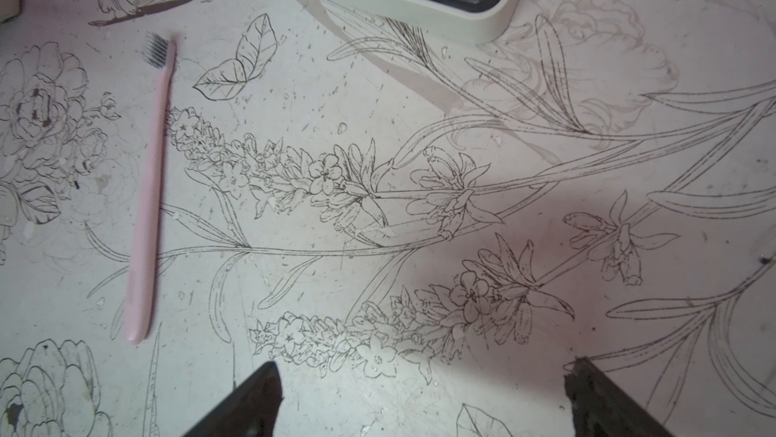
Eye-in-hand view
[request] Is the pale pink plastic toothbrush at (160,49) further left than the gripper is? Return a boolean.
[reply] true
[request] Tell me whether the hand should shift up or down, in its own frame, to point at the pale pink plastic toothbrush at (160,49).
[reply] up
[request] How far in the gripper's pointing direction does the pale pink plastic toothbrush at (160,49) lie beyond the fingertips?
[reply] 15.6 cm
